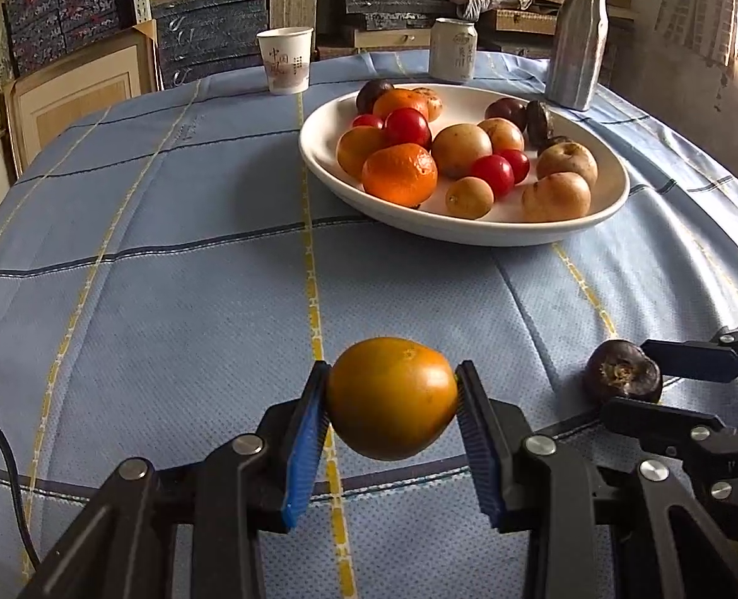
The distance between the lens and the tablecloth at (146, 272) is 22 cm.
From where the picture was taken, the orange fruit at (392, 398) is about 10 cm away.
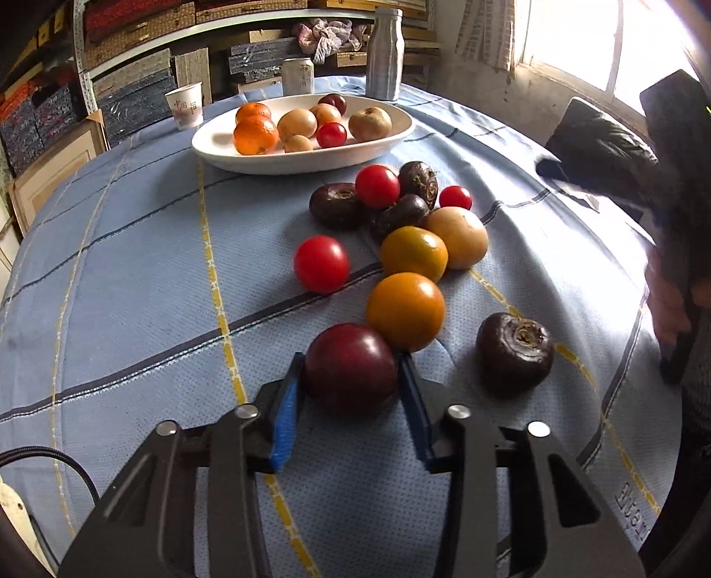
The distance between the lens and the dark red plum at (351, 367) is 10 cm.
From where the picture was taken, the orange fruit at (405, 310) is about 11 cm away.
